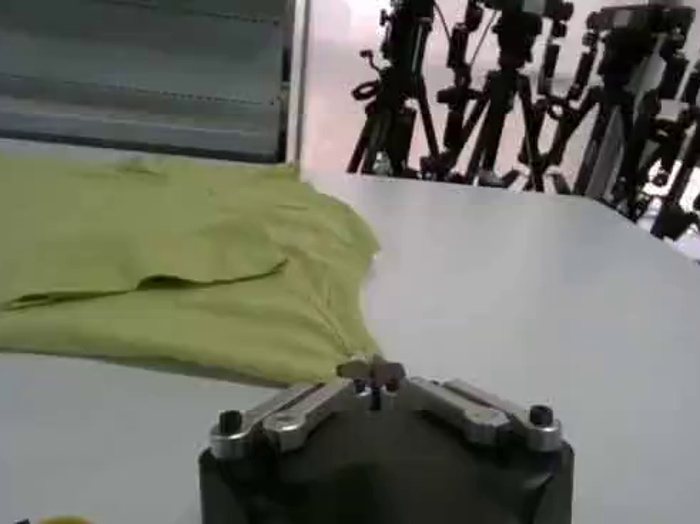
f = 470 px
Point to the T-shirt, then give the depth in millimetres. Answer: column 111, row 242, 330 mm
nearer the camera? the point at column 144, row 500 or the point at column 348, row 69 Answer: the point at column 144, row 500
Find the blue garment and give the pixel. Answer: blue garment not found
